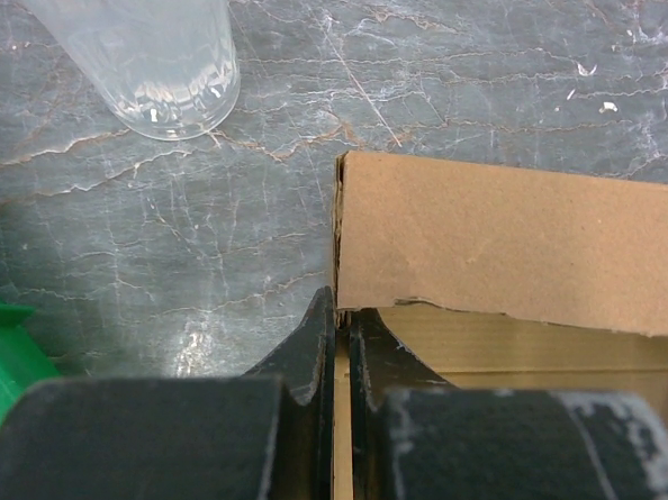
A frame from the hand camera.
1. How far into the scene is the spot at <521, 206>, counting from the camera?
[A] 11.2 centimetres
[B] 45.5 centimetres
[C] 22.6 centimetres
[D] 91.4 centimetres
[A] 11.2 centimetres
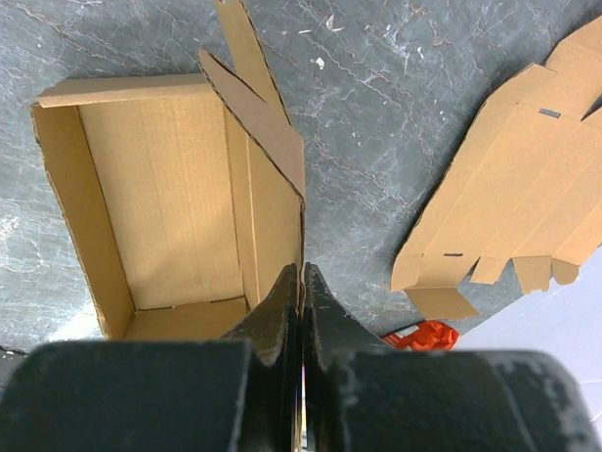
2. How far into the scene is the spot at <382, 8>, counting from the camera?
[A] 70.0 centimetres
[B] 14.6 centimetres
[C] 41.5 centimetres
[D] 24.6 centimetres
[D] 24.6 centimetres
